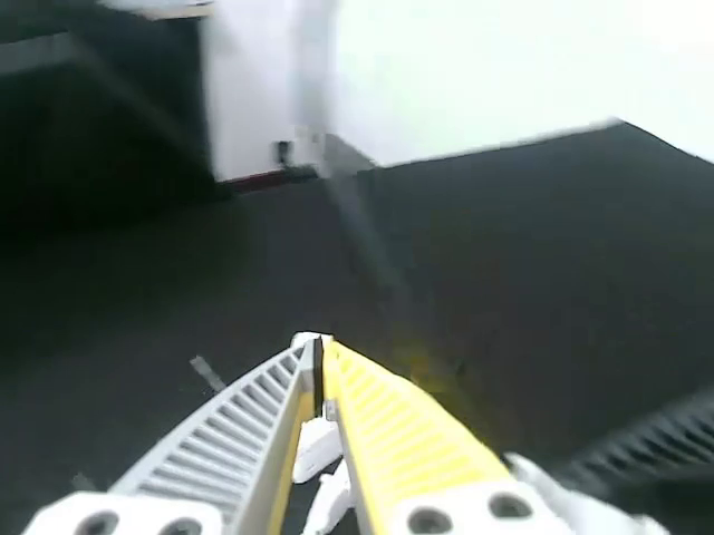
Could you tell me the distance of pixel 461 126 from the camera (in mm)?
1133

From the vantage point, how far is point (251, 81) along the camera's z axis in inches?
87.12

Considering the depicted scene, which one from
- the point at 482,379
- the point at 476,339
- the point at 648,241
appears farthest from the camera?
the point at 648,241

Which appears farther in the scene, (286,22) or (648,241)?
(286,22)

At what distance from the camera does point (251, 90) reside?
7.342ft

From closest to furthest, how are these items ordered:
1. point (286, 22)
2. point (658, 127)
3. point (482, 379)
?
point (482, 379) → point (658, 127) → point (286, 22)

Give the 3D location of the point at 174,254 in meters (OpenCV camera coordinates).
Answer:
(-0.146, -0.006, 0.436)

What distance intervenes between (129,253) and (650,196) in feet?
1.69

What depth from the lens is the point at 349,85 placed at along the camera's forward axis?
5.335 ft

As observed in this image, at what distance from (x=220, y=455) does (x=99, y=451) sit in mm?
244

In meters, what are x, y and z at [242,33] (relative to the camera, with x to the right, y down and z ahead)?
(-0.420, -0.935, 2.095)

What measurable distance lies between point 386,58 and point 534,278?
1.10 metres

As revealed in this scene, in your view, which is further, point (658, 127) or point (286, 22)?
point (286, 22)

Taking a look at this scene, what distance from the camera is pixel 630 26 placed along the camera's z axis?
27.79 inches

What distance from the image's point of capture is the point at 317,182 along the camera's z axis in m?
0.54

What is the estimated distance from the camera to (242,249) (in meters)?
0.44

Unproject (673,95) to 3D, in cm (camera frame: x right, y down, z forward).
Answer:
(43.5, -22.0, 67.3)

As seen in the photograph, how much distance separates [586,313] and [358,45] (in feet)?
4.28

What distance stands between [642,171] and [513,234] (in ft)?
0.73

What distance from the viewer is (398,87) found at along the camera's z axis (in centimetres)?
134.5

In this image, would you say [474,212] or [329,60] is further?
[329,60]

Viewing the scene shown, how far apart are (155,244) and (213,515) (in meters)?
0.41

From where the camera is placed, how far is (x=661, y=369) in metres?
0.34
